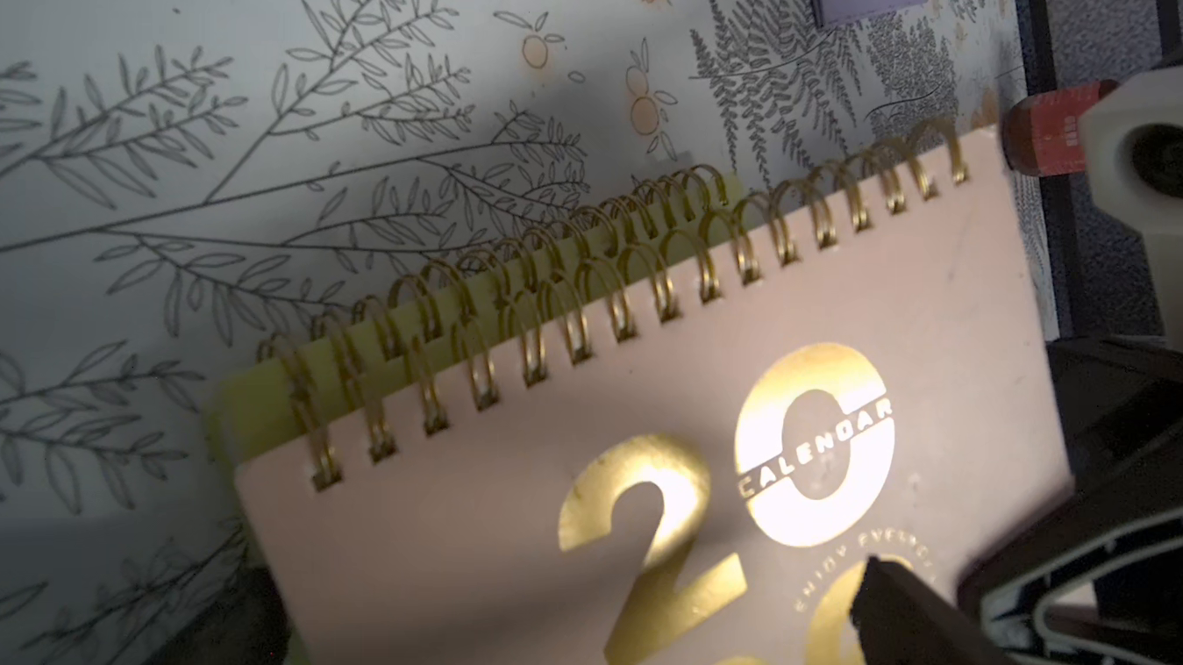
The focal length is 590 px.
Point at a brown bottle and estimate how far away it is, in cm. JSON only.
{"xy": [1041, 124], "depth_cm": 45.0}
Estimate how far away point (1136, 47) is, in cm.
52.8
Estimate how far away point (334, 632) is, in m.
0.085
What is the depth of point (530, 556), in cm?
9.5
